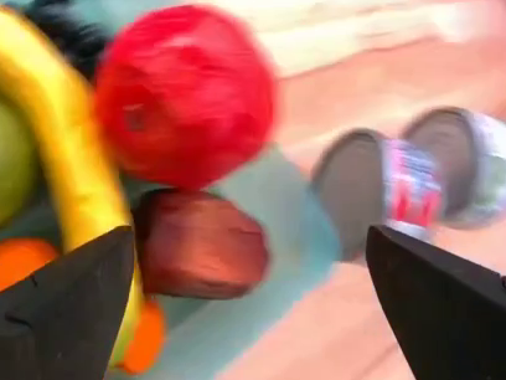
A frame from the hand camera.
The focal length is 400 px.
In which direction, rightward or leftward from the camera, would a sideways sweep of the banana bring it into contact with the red apple? Rightward
If the arm slides the red apple to the right in the image, does that move it away from or toward the banana? Away from
